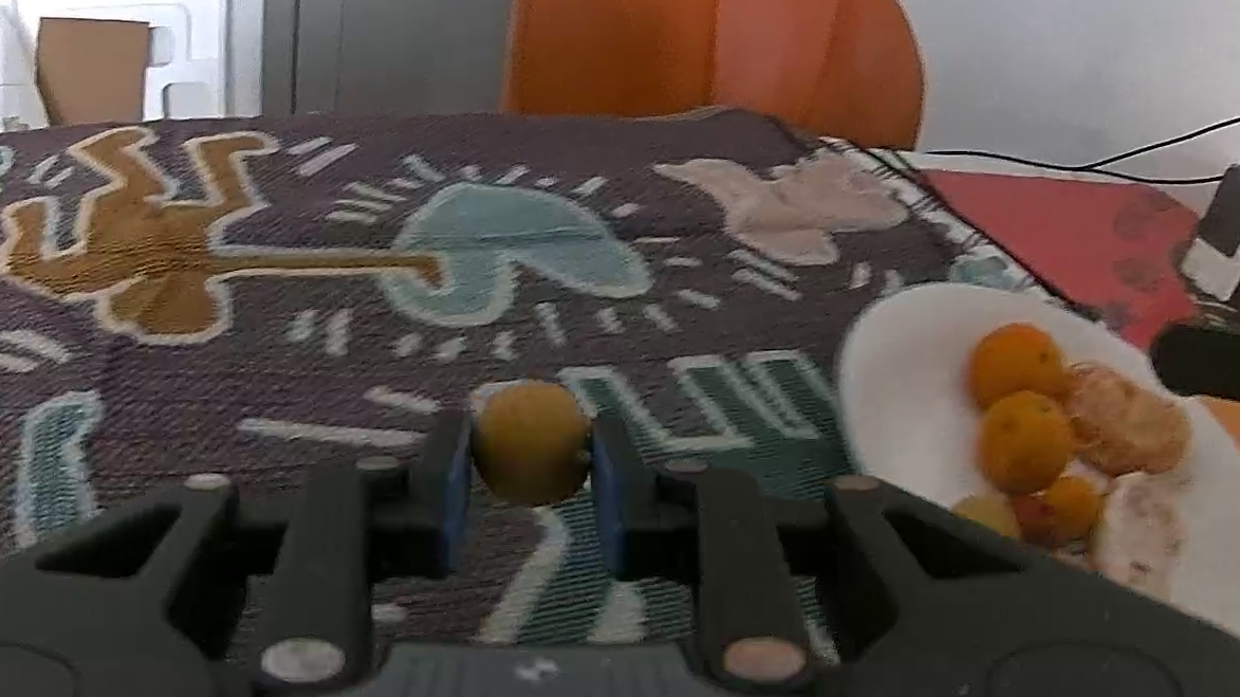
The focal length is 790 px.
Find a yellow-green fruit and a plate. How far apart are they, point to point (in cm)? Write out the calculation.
Yellow-green fruit: pixel (530, 442), depth ≈ 13.0 cm
Plate: pixel (894, 352), depth ≈ 26.4 cm
Offset across the image ≈ 13.2 cm
Depth offset = 26.4 − 13.0 = 13.4 cm
Total distance = √(offset across the image² + depth offset²) = √(13.2² + 13.4²) = 18.8 cm
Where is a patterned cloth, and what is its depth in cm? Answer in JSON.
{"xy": [123, 342], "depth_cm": 24.6}
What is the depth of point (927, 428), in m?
0.256
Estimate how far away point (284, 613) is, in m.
0.066
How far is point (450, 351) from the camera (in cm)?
27.8
